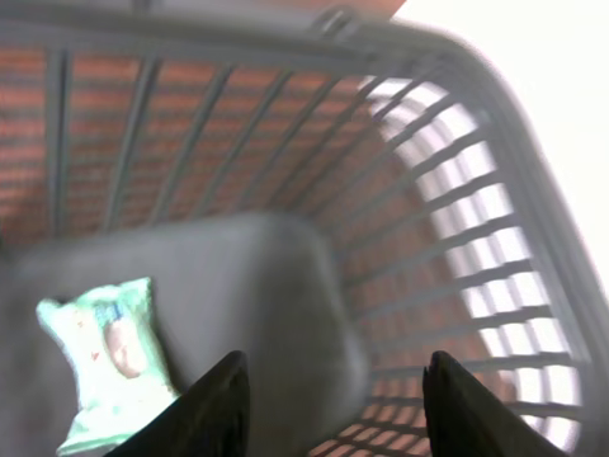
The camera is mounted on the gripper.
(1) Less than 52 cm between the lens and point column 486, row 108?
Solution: yes
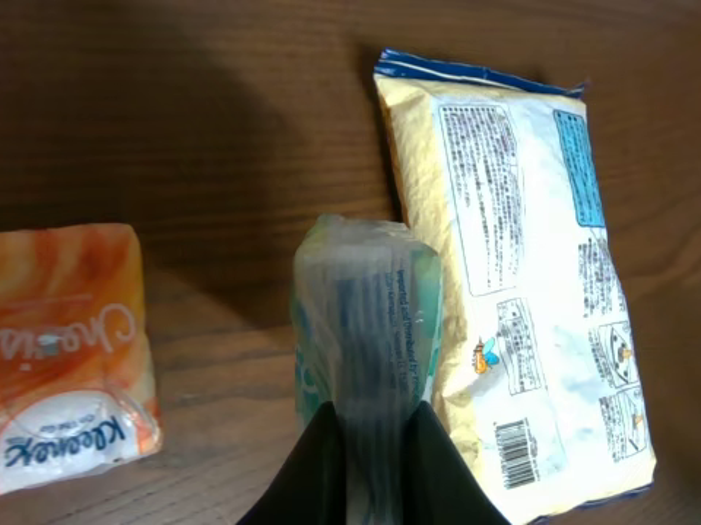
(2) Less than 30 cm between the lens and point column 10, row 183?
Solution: yes
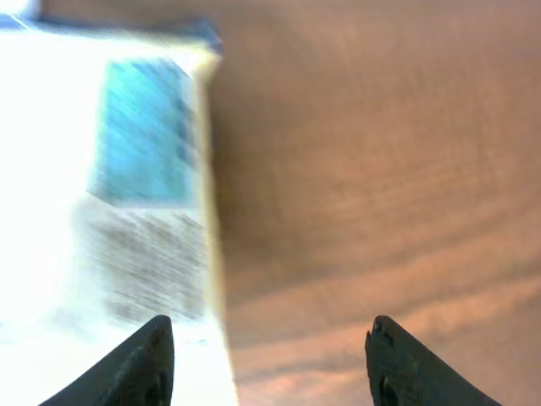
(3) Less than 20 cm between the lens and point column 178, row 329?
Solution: yes
